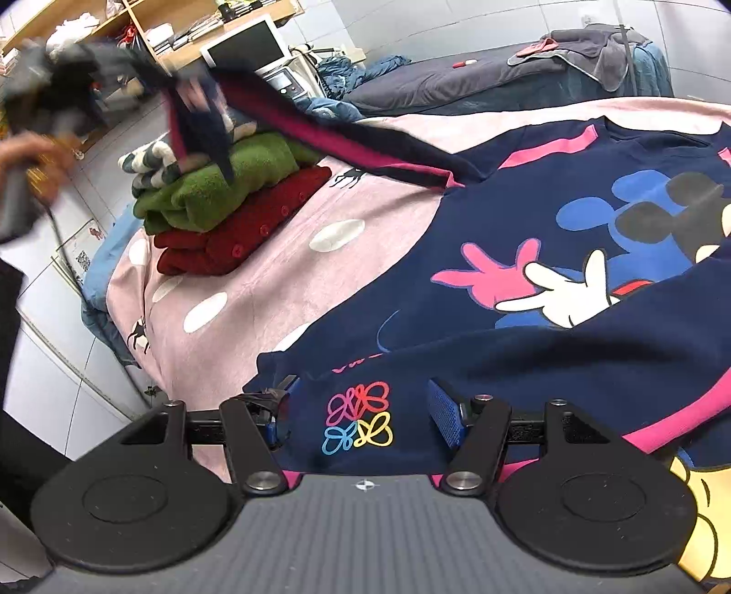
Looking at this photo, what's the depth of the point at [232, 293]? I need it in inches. It's about 16.2 in away.
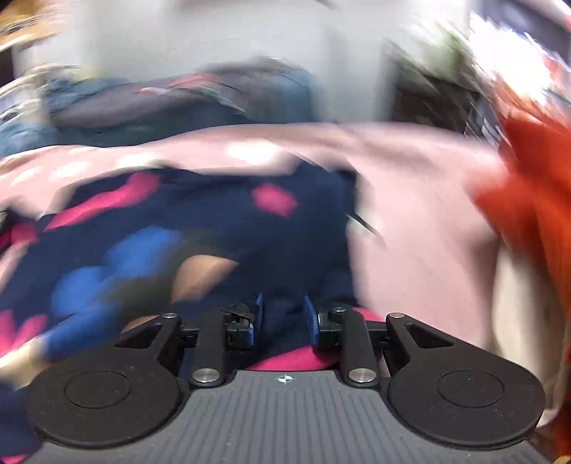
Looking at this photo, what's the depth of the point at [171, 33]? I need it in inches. It's about 52.7 in away.
